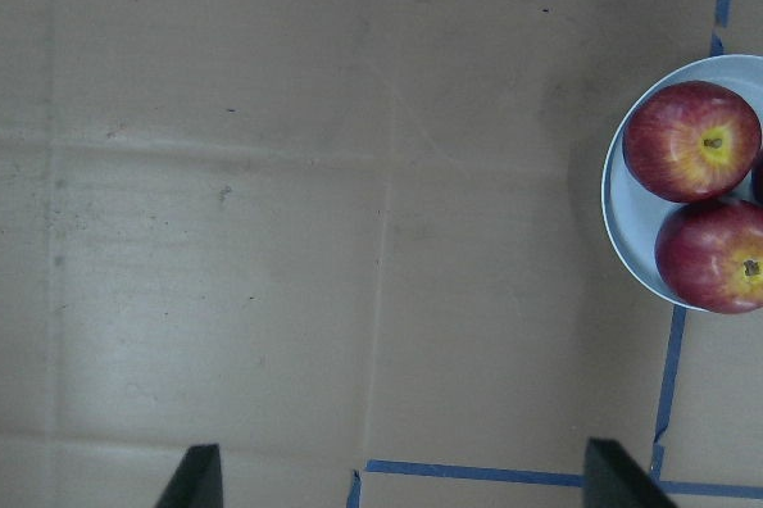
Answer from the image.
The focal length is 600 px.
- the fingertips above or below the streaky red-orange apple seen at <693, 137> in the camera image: Below
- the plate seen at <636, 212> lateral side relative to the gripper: Right
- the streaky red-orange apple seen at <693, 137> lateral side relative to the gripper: Right
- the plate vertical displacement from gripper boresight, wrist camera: 5 cm up
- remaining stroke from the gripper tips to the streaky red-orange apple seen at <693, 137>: 22 cm
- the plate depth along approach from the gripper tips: 28 cm
